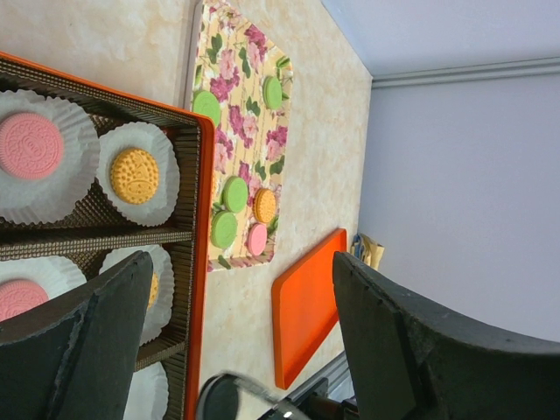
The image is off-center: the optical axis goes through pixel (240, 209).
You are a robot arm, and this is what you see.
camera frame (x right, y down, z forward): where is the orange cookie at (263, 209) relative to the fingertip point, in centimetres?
(3.2, -2.0, 36.9)

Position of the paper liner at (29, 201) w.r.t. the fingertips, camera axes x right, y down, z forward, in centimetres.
(-14.4, -2.5, 10.8)

